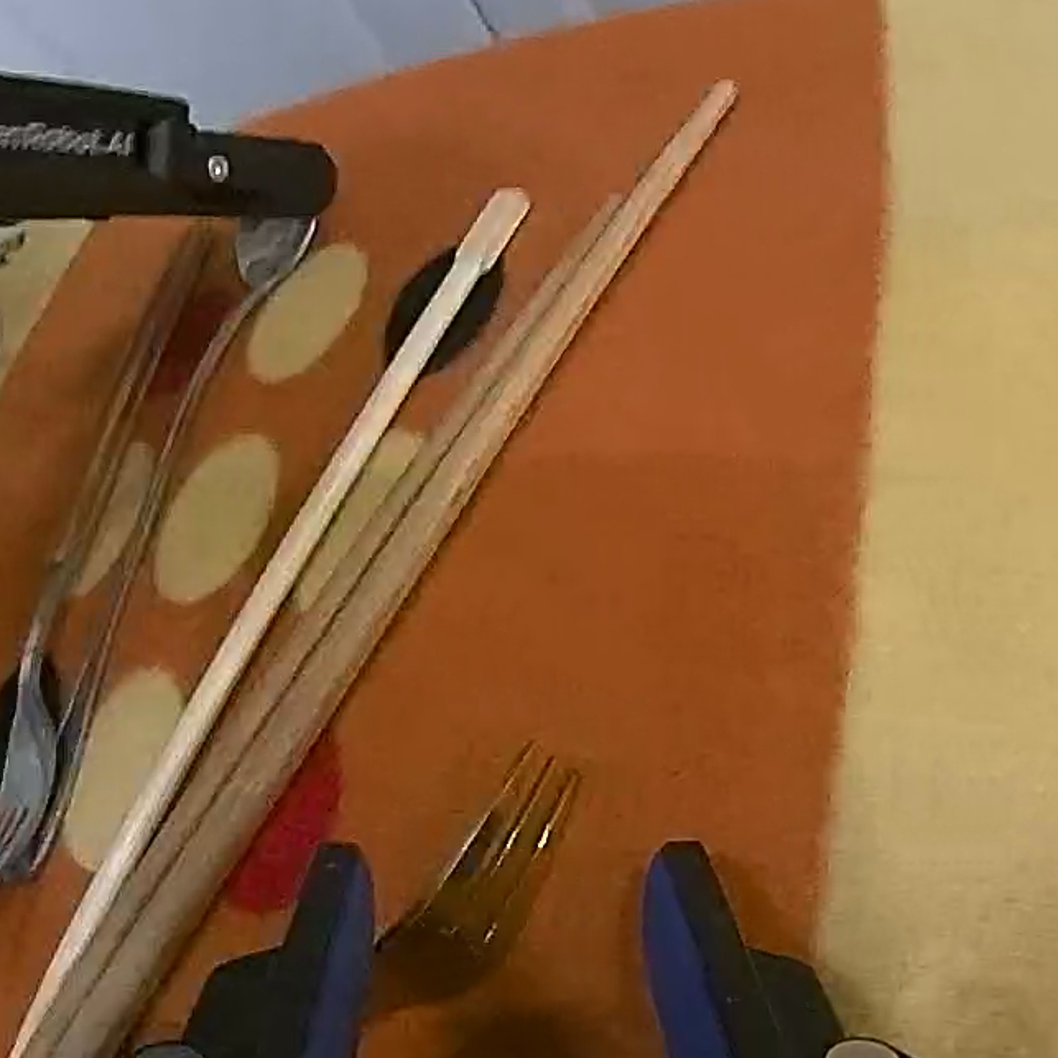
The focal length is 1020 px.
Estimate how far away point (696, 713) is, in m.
0.135
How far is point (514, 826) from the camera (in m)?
0.140
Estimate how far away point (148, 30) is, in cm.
67.5
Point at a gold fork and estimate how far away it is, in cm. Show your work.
Pixel: (463, 927)
Opposite edges: (396, 1008), (575, 767)
Apparent span = sqrt((575 - 396)^2 + (1008 - 767)^2) = 300 px
Actual span ≈ 4.2 cm
Distance from the camera = focal length * actual span / apparent span = 1020 * 4.2 / 300 = 14.3 cm
